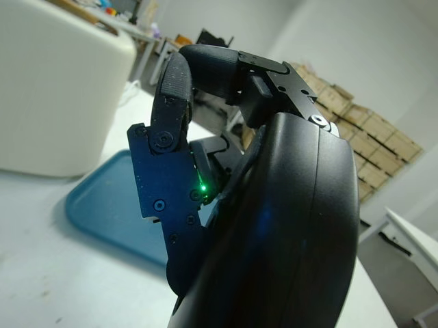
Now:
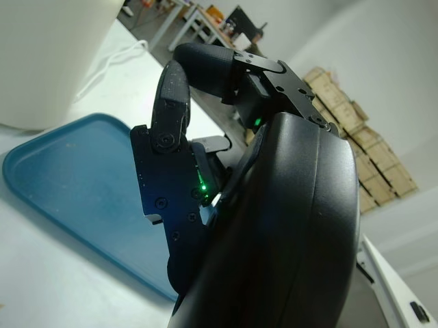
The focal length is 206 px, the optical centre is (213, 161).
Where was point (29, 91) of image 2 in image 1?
[73, 142]
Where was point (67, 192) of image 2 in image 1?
[120, 220]
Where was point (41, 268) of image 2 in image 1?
[120, 287]
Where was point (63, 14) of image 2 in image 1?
[96, 72]
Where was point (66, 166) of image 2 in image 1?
[111, 199]
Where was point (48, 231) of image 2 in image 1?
[116, 256]
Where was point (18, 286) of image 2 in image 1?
[107, 307]
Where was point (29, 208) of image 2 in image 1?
[95, 239]
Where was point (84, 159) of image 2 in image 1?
[123, 191]
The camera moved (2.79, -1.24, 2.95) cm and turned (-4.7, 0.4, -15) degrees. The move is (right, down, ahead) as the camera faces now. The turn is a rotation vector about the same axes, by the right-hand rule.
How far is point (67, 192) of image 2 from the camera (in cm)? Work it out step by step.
In image 1: (120, 220)
Lens distortion: small
Corrected for the turn = (120, 220) rotated by (4.7, -0.4, 15) degrees = (110, 177)
Disparity in x = 110 - 67 = 43 px
Pixels from centre = 110 - 213 = -103 px
Depth = (focal length * move right - pixels from centre * move ahead) / disparity = (206 * 2.79 - (-103) * 2.95) / 43 = (574.74 - (-303.85)) / 43 = 878.59 / 43 = 20.4 cm
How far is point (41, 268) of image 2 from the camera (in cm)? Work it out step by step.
In image 1: (120, 287)
Lens distortion: small
Corrected for the turn = (120, 287) rotated by (4.7, -0.4, 15) degrees = (96, 238)
Disparity in x = 96 - 41 = 55 px
Pixels from centre = 96 - 213 = -117 px
Depth = (focal length * move right - pixels from centre * move ahead) / disparity = (206 * 2.79 - (-117) * 2.95) / 55 = (574.74 - (-345.15)) / 55 = 919.89 / 55 = 16.7 cm
